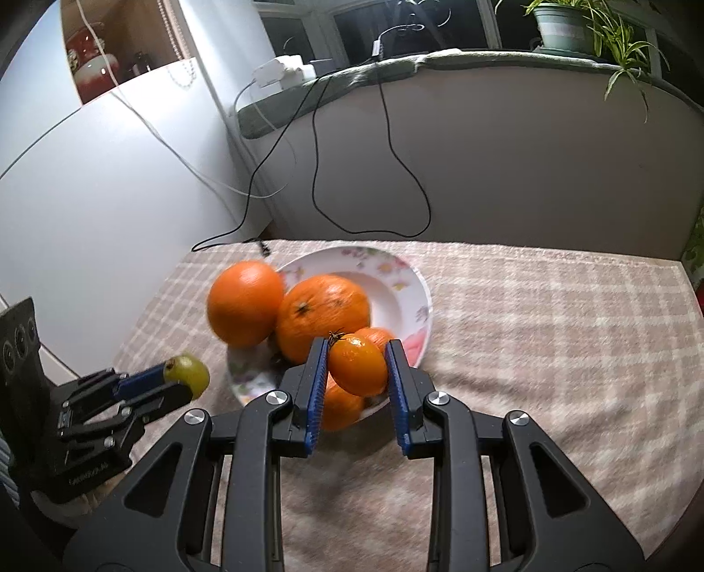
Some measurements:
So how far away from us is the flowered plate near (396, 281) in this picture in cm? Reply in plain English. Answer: In camera coordinates, the flowered plate near (396, 281) has a depth of 23.1 centimeters.
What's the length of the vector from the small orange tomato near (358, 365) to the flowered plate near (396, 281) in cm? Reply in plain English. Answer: The segment joining the small orange tomato near (358, 365) and the flowered plate near (396, 281) has a length of 13.3 centimeters.
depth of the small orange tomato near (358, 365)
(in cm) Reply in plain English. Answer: The small orange tomato near (358, 365) appears at a camera distance of 10.6 centimeters.
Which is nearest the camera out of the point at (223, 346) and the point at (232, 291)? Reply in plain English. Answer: In the comparison between the point at (223, 346) and the point at (232, 291), the closer to the camera is the point at (232, 291).
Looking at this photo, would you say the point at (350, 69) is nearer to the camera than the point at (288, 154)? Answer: yes
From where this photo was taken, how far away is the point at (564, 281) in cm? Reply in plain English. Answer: The point at (564, 281) lies at roughly 20.1 centimeters from the camera.
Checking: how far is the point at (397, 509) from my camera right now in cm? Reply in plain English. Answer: The camera sees the point at (397, 509) at a depth of 12.3 centimeters.
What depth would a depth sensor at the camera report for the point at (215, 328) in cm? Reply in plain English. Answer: From the look of it, the point at (215, 328) is 19.3 centimeters from the camera.
